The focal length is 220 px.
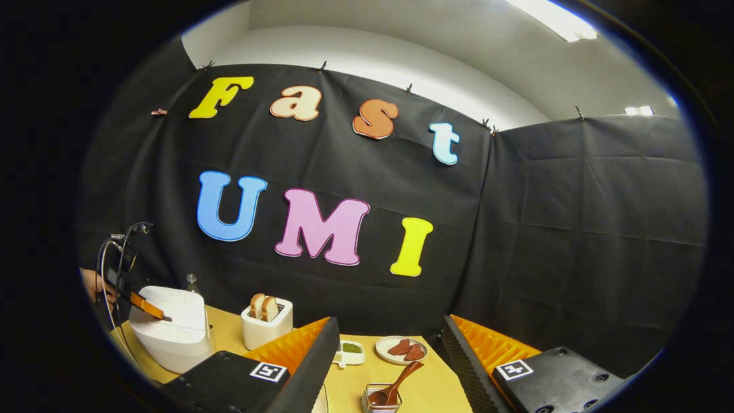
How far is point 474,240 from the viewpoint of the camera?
104.4 centimetres

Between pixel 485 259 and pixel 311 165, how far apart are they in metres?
0.994

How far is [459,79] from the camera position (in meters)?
1.371

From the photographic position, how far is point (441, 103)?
46.78 inches

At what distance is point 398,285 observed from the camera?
916 millimetres

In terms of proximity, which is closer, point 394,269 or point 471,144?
point 394,269

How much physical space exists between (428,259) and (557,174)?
0.855 m

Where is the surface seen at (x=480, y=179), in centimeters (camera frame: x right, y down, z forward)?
(66.8, -19.3, 113.3)

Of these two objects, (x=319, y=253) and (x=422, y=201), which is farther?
(x=422, y=201)

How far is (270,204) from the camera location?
32.26 inches

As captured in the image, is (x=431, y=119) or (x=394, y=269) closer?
(x=394, y=269)

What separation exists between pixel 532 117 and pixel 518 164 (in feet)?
4.661

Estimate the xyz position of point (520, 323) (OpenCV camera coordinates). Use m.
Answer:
(0.659, 0.574, 0.613)

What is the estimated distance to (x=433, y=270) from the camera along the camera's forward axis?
3.193ft

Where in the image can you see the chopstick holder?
[382, 404]

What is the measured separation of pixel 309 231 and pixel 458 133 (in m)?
1.020

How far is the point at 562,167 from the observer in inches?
28.37

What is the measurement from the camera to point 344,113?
0.938 m
